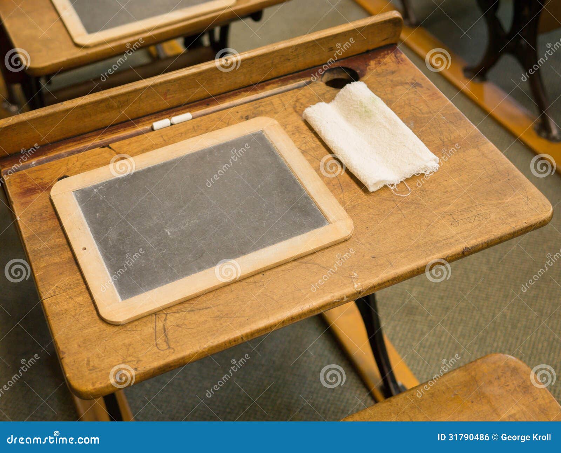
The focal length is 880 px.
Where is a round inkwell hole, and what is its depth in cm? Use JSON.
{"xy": [339, 77], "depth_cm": 113.1}
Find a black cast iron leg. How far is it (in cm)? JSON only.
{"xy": [378, 343], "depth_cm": 130.0}
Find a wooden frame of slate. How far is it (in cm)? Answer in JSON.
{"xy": [212, 274], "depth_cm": 92.8}
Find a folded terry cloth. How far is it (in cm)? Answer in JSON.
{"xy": [370, 138], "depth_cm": 104.6}
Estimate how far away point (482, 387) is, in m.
1.02
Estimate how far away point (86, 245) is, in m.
0.94
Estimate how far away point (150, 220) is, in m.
0.97
